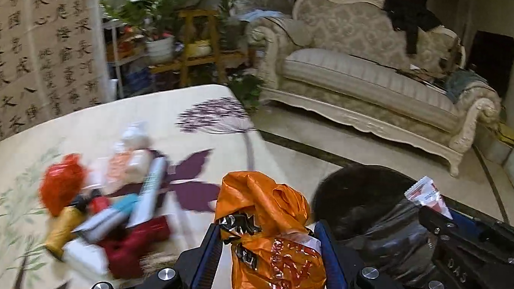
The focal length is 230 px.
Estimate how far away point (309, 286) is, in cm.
9.3
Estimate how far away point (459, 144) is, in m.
1.179
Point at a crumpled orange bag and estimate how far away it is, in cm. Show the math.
Position in the image: (272, 253)
Opposite edges: (231, 256), (318, 241)
Size in pixels = √((318 − 231)² + (256 − 241)²) = 88 px
Real size ≈ 4.1 cm
Distance from the camera = focal length × real size ÷ size in pixels = 230 × 4.1 ÷ 88 = 10.7 cm
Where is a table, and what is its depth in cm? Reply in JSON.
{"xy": [120, 114], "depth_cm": 34.3}
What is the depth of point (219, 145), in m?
0.282
